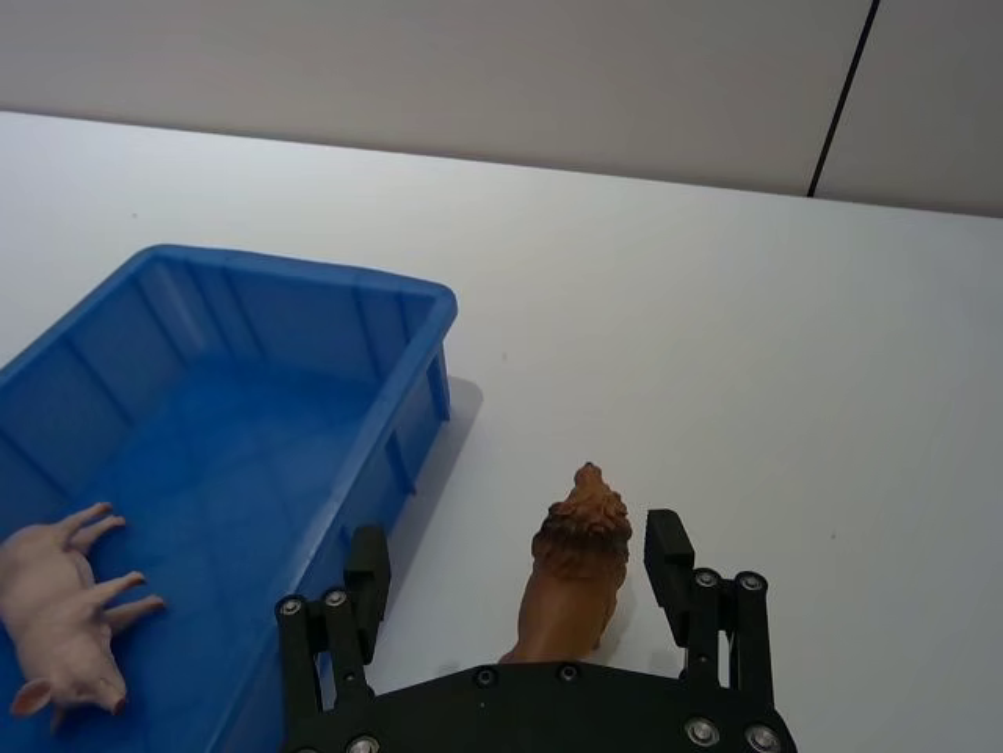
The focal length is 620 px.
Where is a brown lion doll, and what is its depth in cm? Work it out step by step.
Location: (575, 568)
Opposite edges: (534, 559), (623, 582)
Span in the image = √((623 - 534)² + (582 - 559)²) = 92 px
True span ≈ 3.2 cm
Distance = focal length × true span / span in the image = 620 × 3.2 / 92 = 21.6 cm
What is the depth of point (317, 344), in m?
0.327
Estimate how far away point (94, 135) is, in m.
0.587
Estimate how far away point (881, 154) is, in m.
0.456
